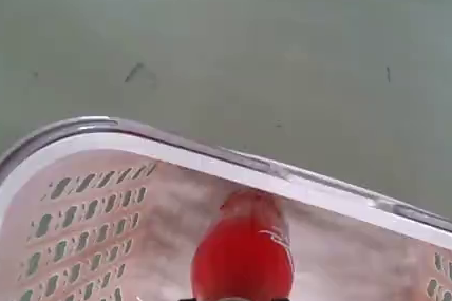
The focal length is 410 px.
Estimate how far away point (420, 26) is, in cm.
31.1
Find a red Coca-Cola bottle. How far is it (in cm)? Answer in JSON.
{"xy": [242, 265], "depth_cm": 17.5}
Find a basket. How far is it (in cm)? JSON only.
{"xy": [90, 219], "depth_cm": 26.2}
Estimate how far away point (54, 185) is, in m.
0.199
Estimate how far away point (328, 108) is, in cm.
32.8
